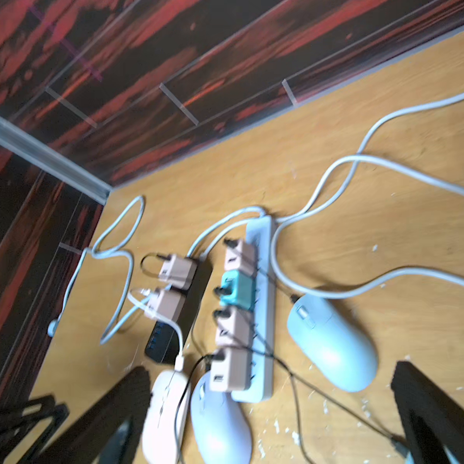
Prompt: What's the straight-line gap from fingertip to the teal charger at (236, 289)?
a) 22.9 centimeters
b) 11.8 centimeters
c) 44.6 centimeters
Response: a) 22.9 centimeters

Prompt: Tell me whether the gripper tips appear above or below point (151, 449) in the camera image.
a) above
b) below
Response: a) above

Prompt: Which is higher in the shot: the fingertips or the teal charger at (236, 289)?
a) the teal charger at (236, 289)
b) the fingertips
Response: a) the teal charger at (236, 289)

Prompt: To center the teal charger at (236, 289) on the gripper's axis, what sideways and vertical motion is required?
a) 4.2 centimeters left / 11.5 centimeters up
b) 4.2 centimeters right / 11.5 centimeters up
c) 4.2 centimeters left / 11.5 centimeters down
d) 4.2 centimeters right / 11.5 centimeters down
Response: c) 4.2 centimeters left / 11.5 centimeters down

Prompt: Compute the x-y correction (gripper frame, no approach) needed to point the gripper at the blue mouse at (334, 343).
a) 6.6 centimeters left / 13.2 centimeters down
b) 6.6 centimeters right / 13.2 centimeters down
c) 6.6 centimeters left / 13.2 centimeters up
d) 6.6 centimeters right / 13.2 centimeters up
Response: b) 6.6 centimeters right / 13.2 centimeters down

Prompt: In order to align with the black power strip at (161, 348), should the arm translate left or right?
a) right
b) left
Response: b) left

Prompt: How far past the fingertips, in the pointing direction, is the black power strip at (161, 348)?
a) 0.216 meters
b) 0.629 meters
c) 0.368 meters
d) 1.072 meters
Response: a) 0.216 meters

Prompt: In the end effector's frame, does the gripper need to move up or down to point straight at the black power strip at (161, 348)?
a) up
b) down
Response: b) down

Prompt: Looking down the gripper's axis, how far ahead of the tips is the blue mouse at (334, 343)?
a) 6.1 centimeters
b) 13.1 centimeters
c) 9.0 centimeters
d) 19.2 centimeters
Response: b) 13.1 centimeters

